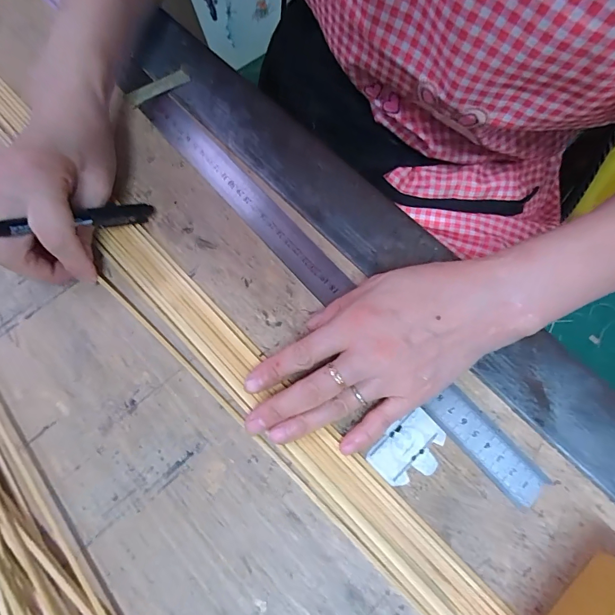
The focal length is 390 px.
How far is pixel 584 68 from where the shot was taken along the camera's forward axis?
0.631 ft

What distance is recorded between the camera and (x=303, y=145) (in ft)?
1.06

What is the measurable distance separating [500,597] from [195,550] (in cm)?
17.4

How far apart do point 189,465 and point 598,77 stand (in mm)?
308

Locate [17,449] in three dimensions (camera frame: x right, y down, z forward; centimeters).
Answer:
(-17.8, 8.7, 24.1)

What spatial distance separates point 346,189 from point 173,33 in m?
0.23

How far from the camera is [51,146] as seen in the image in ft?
0.79

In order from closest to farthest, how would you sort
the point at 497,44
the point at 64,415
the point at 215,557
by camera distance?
the point at 497,44 < the point at 215,557 < the point at 64,415

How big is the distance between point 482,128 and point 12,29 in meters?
0.44

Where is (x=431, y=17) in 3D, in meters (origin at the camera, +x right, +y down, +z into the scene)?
(0.067, -0.158, 0.213)

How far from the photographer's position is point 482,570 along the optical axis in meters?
0.22

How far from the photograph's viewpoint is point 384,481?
238mm

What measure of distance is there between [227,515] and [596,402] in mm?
245

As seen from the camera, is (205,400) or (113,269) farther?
(113,269)

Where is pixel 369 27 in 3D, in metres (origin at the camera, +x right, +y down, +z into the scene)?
(0.038, -0.171, 0.239)

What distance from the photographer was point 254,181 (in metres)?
0.31

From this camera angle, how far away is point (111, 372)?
0.856 feet

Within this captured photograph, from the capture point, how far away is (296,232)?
29.8 centimetres

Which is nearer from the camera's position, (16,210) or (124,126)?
(16,210)

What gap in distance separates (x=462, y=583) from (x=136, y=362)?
9.37 inches

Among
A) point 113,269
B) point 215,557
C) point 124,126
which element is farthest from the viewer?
point 124,126

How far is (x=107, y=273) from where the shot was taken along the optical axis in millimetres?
285

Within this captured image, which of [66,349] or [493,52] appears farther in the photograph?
[66,349]
